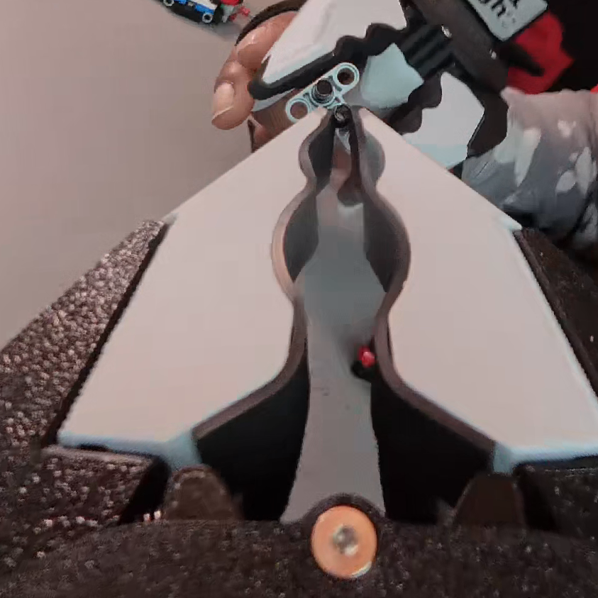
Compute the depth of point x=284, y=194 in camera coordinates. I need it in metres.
0.102
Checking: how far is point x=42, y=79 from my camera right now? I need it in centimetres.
30.2
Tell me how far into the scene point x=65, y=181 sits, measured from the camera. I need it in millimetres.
264
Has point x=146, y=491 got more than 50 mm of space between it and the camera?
Yes
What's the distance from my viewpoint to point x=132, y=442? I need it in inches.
2.8
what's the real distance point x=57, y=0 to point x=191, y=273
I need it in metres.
0.366
